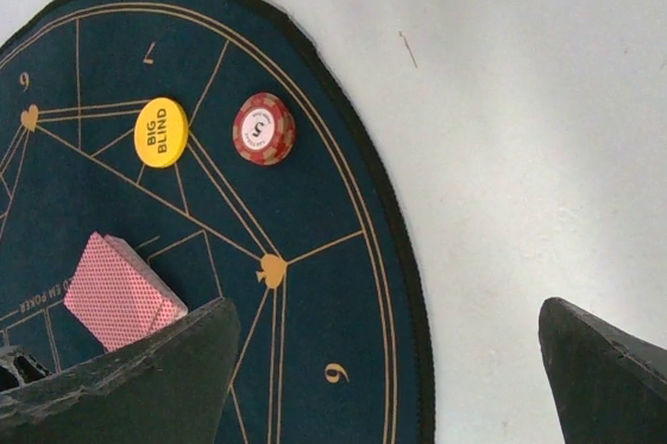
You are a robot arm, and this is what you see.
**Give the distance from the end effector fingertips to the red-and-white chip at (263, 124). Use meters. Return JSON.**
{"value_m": 0.208}

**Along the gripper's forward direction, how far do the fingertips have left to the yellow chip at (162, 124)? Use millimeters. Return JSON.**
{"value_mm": 221}

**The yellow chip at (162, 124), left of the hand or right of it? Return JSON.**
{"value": "left"}

